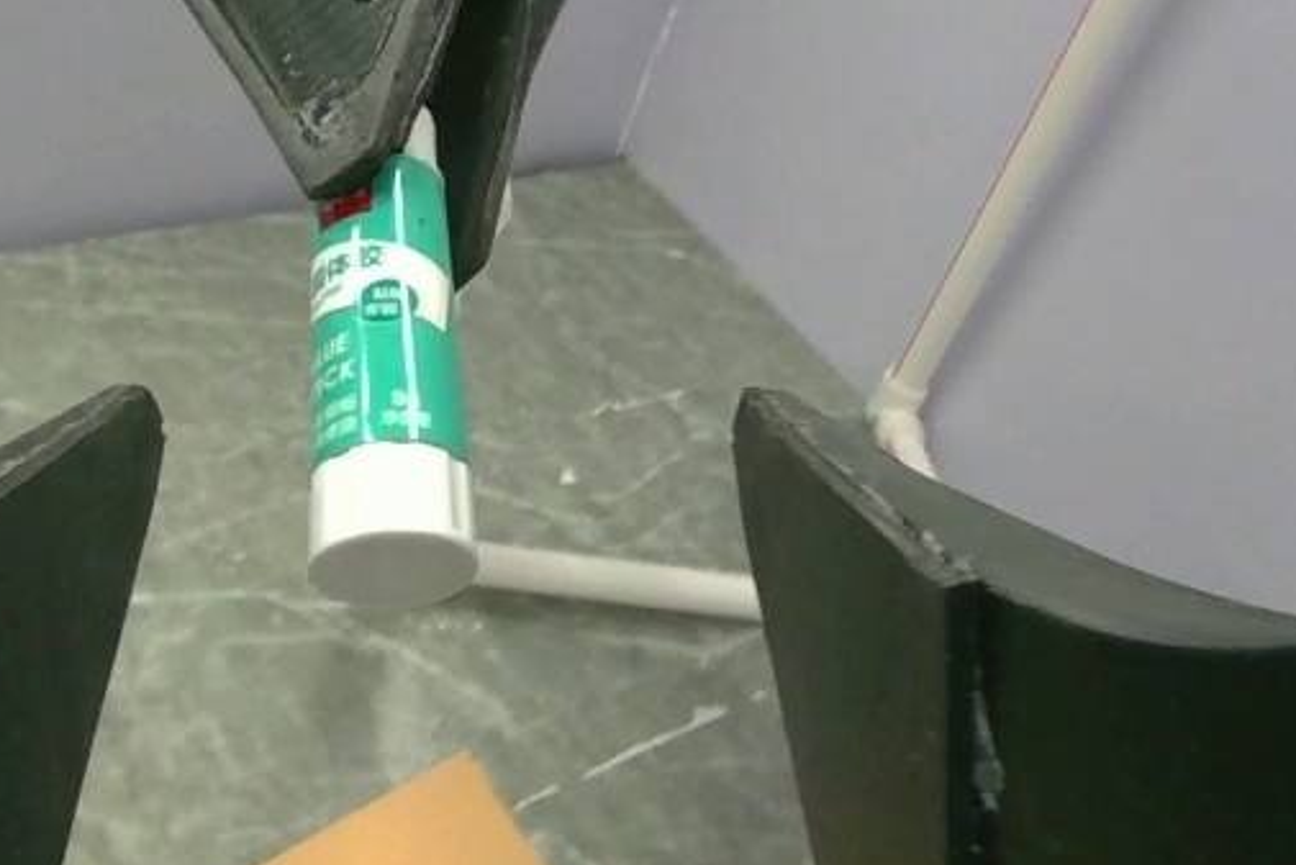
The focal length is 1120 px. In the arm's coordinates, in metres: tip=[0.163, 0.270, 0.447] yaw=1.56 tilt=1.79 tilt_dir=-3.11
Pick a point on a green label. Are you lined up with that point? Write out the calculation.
Green label: at (386, 291)
Where the gripper would land if lowered straight down: (449, 414)
Gap right in the picture ~ -0.011 m
Gap up in the picture ~ 0.004 m
Picture right, in the arm's axes = (cos(yaw), sin(yaw)) = (cos(1.56), sin(1.56)) = (0.011, 1.000)
Picture up, in the arm's axes = (-sin(yaw), cos(yaw)) = (-1.000, 0.011)
Move = gap right * picture right + gap up * picture up = -0.011 * (0.011, 1.000) + 0.004 * (-1.000, 0.011) = (-0.004, -0.011) m
Goal = tip + move = (0.163, 0.270) + (-0.004, -0.011) = (0.159, 0.259) m
Length of the move = sqrt((-0.004)**2 + (-0.011)**2) = 0.012 m
Lined up (within 0.02 m)? 0.012 < 0.02, so yes
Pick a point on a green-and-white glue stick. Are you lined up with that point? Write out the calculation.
Green-and-white glue stick: at (393, 555)
Where the gripper would land if lowered straight down: (449, 414)
Gap right in the picture ~ -0.006 m
Gap up in the picture ~ -0.027 m
Picture right, in the arm's axes = (cos(yaw), sin(yaw)) = (cos(1.56), sin(1.56)) = (0.011, 1.000)
Picture up, in the arm's axes = (-sin(yaw), cos(yaw)) = (-1.000, 0.011)
Move = gap right * picture right + gap up * picture up = -0.006 * (0.011, 1.000) + (-0.027) * (-1.000, 0.011) = (0.027, -0.006) m
Goal = tip + move = (0.163, 0.270) + (0.027, -0.006) = (0.190, 0.264) m
Length of the move = sqrt(0.027**2 + (-0.006)**2) = 0.028 m
Lined up (within 0.02 m)? 0.028 >= 0.02, so no
